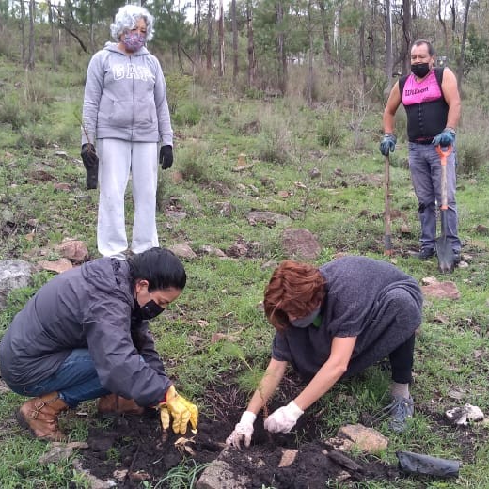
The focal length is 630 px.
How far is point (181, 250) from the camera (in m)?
5.16
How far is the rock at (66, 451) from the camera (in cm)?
272.5
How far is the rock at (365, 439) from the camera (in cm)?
288.9
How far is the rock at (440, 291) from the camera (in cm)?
461.7
